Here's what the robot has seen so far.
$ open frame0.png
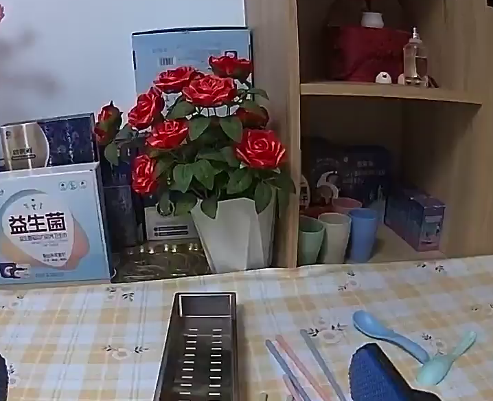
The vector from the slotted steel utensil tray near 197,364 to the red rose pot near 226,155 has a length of 322 millimetres.
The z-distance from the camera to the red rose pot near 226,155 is 668 millimetres.
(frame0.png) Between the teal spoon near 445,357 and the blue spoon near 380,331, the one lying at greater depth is the blue spoon.
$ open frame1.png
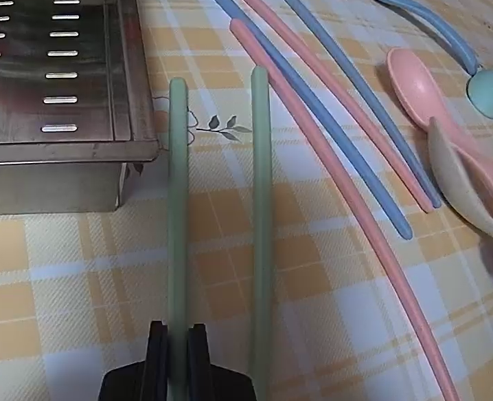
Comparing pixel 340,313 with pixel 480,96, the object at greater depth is pixel 480,96.
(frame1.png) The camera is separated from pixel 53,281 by 123 millimetres.
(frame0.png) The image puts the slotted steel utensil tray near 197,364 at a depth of 548 millimetres.
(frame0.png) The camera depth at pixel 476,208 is 828 millimetres.
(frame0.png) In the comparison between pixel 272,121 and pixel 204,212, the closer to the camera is pixel 204,212.
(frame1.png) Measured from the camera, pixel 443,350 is 159 millimetres away.
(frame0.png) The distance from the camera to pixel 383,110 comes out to 1092 millimetres.
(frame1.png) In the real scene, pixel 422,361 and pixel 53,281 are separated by 143 millimetres, point to point.
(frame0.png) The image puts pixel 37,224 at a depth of 767 millimetres.
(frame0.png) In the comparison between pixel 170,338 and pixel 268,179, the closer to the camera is pixel 170,338.
